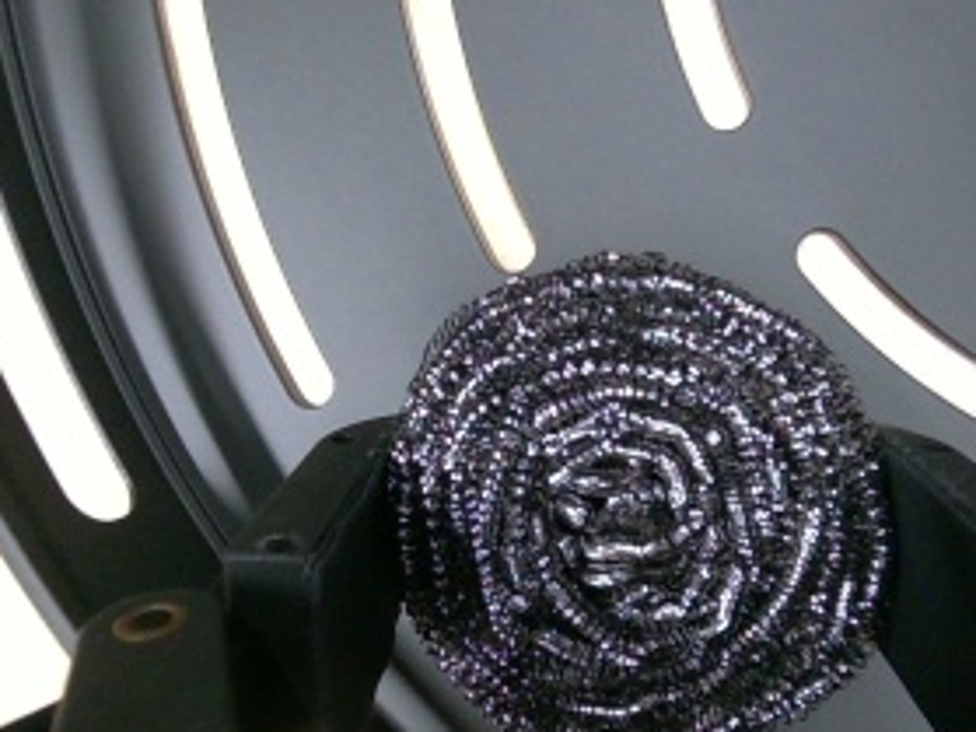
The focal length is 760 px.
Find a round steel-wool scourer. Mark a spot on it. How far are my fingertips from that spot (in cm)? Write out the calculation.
Where the fingertips would meet: pixel (611, 457), depth ≈ 11.2 cm
Round steel-wool scourer: pixel (641, 509), depth ≈ 8.0 cm
Ahead = object depth - fingertip depth = 8.0 - 11.2 = -3.2 cm
Right of the fingertips ≈ 0.1 cm
Down from the fingertips ≈ 0.4 cm
Total distance = sqrt(ahead^2 + right^2 + down^2) = sqrt((-3.2)^2 + 0.1^2 + 0.4^2) = 3.2 cm
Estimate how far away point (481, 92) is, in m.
0.12
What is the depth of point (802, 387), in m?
0.08
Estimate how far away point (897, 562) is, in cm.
8.5
